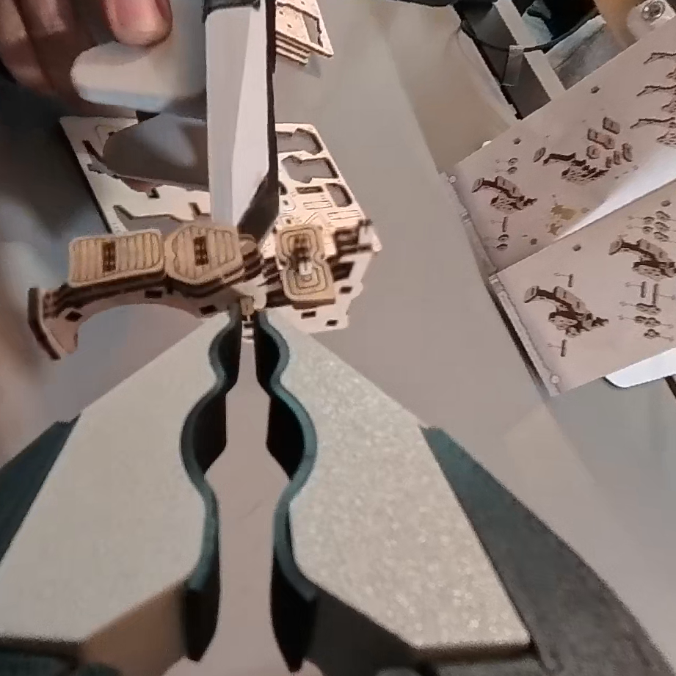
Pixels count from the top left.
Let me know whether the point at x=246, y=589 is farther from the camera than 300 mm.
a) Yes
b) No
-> b)
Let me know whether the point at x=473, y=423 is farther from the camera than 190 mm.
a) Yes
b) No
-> a)
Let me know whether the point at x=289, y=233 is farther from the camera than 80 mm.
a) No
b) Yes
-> b)
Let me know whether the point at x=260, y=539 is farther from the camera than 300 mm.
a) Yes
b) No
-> b)
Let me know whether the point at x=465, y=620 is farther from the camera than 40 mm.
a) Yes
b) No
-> a)
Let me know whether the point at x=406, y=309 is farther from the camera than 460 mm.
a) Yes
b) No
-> b)
